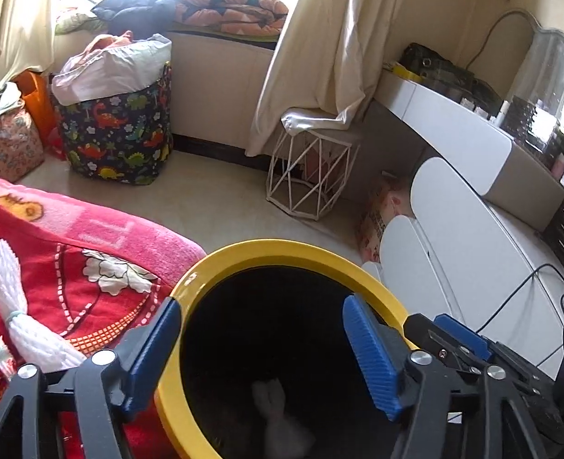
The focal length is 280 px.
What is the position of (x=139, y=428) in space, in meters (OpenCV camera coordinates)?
(-0.104, 0.152, 0.155)

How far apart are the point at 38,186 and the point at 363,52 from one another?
1490 mm

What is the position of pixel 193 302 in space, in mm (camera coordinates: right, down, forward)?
(-68, 57, 208)

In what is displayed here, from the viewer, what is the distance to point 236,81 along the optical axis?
3.931 ft

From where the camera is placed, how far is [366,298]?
31.3 centimetres

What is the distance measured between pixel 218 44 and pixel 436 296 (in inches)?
50.93

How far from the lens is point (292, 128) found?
106.6 centimetres

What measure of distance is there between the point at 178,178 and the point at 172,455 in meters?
1.229

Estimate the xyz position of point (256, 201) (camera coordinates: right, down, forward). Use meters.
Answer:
(-0.114, -0.130, 1.296)

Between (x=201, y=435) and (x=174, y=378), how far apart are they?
0.134ft

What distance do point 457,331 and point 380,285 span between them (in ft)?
0.438

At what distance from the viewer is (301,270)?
0.306 m

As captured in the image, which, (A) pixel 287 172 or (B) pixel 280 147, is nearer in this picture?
(A) pixel 287 172

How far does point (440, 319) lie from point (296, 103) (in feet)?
3.679

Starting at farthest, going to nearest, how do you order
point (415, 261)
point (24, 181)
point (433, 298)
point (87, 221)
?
point (24, 181) → point (415, 261) → point (433, 298) → point (87, 221)

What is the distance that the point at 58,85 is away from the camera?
26.80 inches

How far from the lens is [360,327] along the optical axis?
0.329ft

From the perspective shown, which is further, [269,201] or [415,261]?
[269,201]

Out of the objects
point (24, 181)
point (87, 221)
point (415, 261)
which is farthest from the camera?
point (24, 181)

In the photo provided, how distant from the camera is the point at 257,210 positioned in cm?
124.4

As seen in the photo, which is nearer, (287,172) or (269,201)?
(287,172)

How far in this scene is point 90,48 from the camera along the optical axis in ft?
2.422

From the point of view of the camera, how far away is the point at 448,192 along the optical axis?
0.577 m
